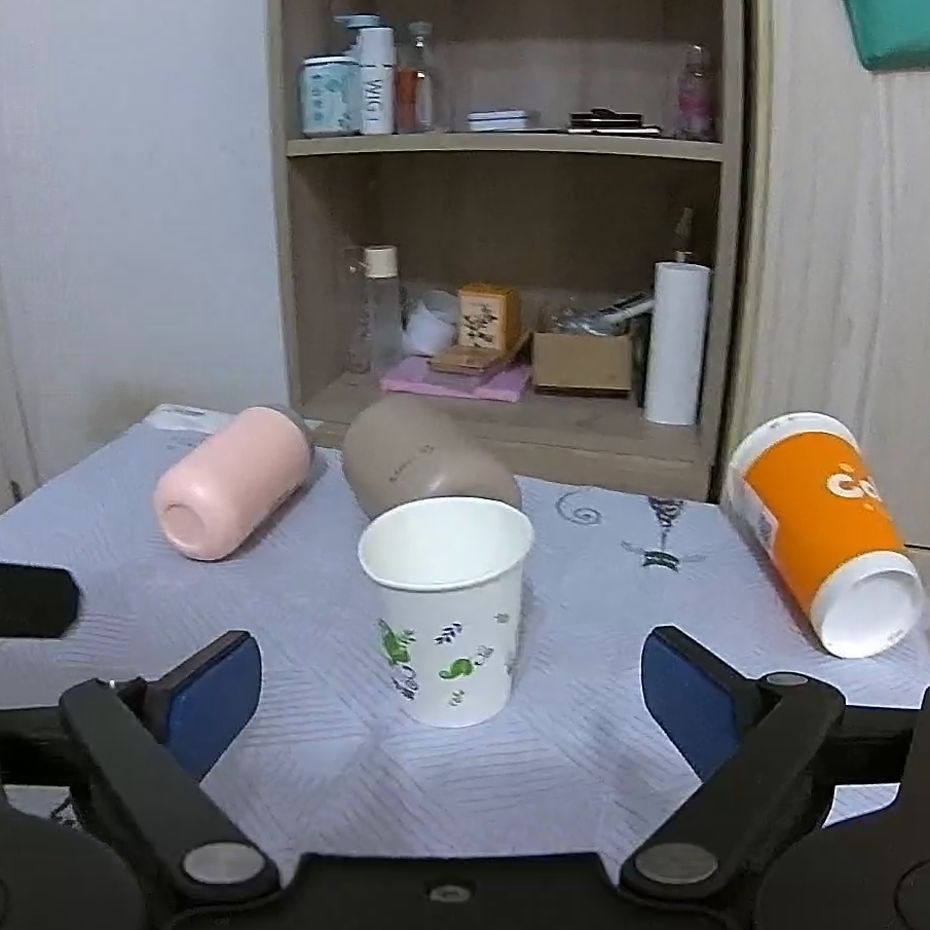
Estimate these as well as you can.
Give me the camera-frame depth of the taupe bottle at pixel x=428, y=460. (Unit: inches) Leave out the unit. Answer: 15.6
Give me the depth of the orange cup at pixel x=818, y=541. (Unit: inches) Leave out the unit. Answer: 14.0
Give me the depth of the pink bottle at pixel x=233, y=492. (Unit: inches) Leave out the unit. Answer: 16.6
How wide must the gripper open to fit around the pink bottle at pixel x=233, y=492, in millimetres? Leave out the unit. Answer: 62
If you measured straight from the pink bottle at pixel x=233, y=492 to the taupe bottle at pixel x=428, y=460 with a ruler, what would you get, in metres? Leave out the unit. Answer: 0.115
